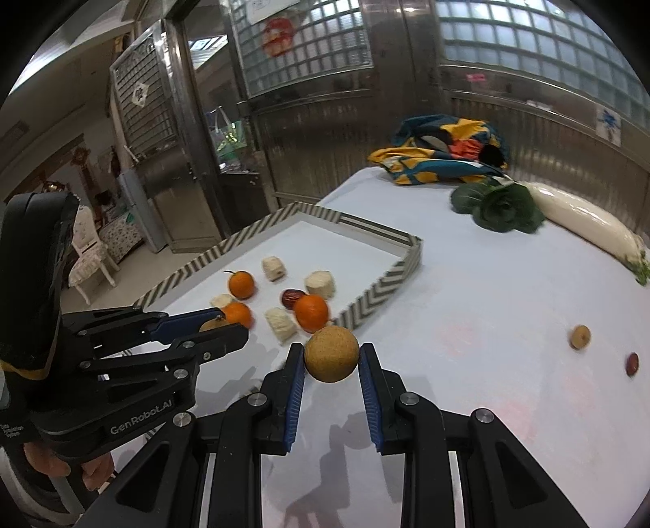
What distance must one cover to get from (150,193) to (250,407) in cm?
260.9

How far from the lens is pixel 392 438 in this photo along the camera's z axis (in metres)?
0.065

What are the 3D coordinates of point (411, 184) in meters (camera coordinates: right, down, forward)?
(0.178, -0.219, 0.475)

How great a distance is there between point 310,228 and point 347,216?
0.254 feet

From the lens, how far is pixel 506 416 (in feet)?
0.455

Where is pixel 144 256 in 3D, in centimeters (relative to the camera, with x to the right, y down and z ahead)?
(-216.3, -38.5, 239.2)

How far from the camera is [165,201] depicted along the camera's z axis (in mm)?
1852

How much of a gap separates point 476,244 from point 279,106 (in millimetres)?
919

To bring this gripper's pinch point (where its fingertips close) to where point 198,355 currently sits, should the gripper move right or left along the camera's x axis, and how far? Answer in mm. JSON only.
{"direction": "left", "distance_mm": 70}

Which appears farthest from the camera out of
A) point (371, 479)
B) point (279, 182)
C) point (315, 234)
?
point (279, 182)

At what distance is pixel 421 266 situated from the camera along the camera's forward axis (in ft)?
0.926

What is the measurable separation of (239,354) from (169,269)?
2.292 metres

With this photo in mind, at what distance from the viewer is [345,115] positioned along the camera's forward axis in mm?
670

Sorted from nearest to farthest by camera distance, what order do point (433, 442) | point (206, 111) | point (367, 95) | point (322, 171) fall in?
1. point (433, 442)
2. point (367, 95)
3. point (322, 171)
4. point (206, 111)

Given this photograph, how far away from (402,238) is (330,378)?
0.215 metres

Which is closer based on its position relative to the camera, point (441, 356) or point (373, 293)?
point (441, 356)

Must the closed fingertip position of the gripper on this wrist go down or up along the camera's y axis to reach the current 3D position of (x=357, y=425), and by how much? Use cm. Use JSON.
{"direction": "down", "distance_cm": 6.4}

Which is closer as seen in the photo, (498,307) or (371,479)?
(371,479)

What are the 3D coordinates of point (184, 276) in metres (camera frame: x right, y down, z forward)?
(-0.195, -0.017, 0.305)

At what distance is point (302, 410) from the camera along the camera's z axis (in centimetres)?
18.0

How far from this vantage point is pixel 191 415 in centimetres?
6.7

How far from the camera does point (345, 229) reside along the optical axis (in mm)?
342

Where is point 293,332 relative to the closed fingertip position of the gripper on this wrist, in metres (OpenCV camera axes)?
(-0.032, 0.004, 0.099)

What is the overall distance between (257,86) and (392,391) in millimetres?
1186

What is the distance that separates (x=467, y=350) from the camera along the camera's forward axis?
0.191 meters

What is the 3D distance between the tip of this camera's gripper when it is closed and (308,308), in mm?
92

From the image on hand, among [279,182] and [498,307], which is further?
[279,182]
